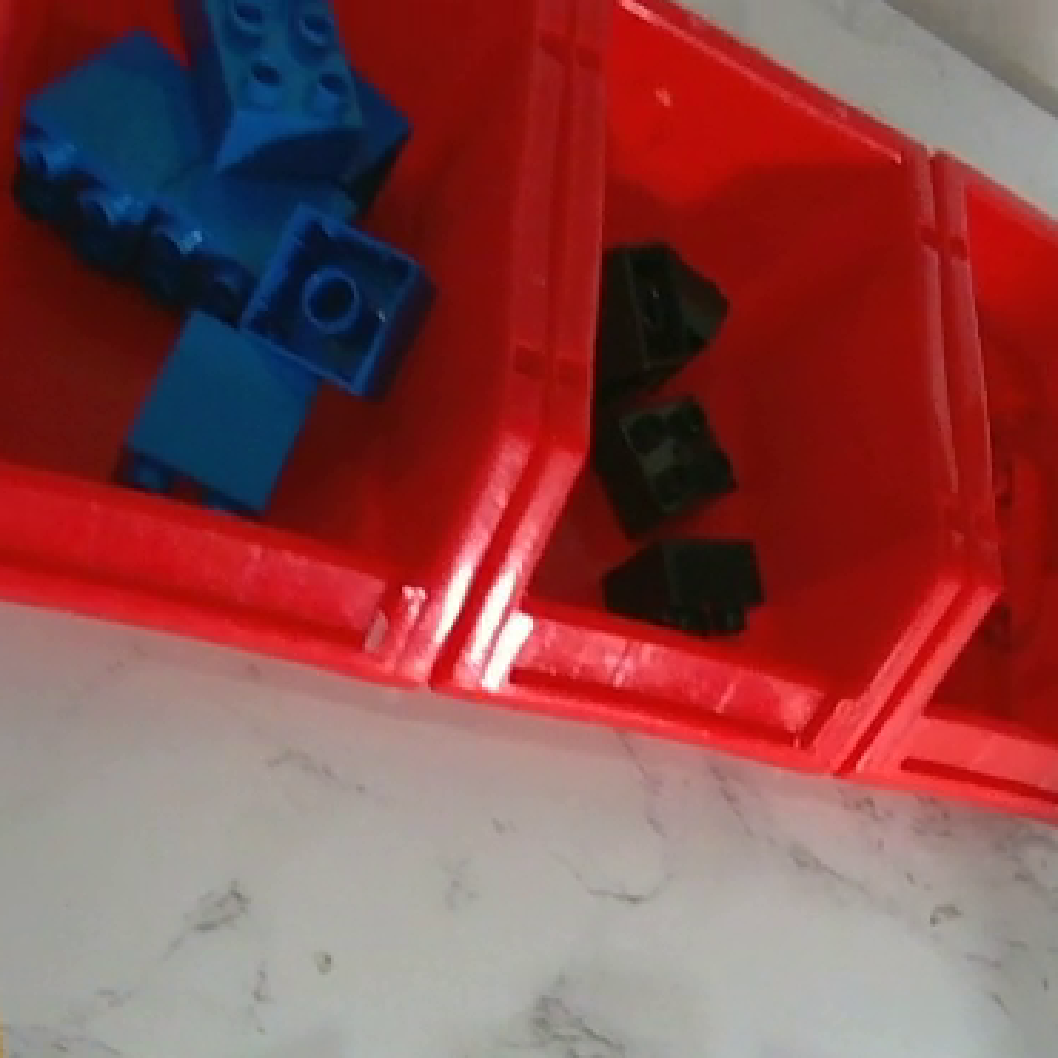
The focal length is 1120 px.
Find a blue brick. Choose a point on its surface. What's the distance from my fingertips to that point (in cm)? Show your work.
Where the fingertips would meet: at (552, 1019), depth ≈ 9.5 cm
Blue brick: at (337, 303), depth ≈ 25.4 cm
Ahead = object depth - fingertip depth = 25.4 - 9.5 = 15.9 cm
Right of the fingertips ≈ -4.7 cm
Down from the fingertips ≈ -11.3 cm
Straight-line distance = √(ahead² + right² + down²) = √(15.9² + (-4.7)² + (-11.3)²) = 20.1 cm
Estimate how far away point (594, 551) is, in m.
0.320
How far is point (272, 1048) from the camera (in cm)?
24.5
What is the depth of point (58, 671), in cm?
24.5
